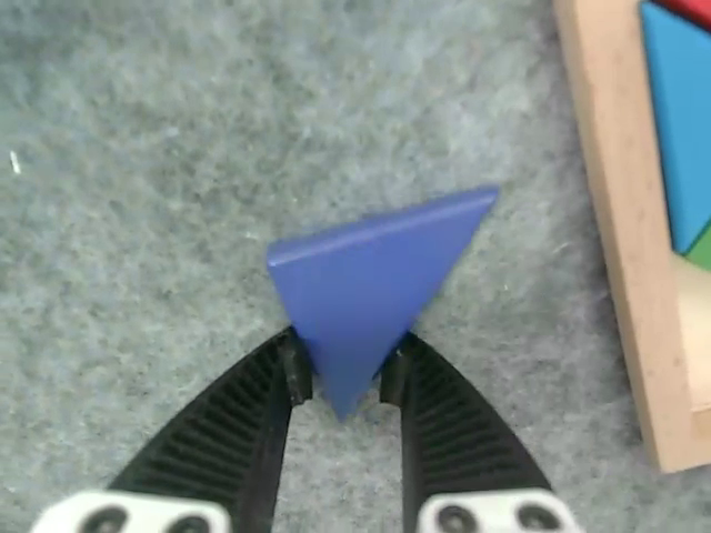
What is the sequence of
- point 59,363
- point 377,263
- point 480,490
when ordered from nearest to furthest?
point 480,490 → point 377,263 → point 59,363

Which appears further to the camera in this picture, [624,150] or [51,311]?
[51,311]

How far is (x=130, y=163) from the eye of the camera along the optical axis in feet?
0.340

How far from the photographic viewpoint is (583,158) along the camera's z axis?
0.341 feet

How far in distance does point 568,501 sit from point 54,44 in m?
0.170

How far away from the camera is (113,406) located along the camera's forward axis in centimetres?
13.1

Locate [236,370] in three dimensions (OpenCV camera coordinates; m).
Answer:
(-0.024, 0.023, 0.106)

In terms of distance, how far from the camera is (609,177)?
3.81 inches

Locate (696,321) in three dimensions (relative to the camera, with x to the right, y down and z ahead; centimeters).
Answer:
(8.0, 1.4, 11.7)

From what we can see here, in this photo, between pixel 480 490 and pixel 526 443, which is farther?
pixel 526 443

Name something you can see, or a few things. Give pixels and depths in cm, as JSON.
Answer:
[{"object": "blue triangle", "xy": [373, 278], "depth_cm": 10.5}]

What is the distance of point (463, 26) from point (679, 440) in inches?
4.39

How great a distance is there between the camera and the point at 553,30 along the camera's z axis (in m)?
0.093

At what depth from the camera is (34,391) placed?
129mm

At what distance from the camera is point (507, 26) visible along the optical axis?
0.093 metres

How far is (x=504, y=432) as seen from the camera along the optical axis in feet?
0.306

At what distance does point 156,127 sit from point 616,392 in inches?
4.93

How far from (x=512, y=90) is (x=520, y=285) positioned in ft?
0.143
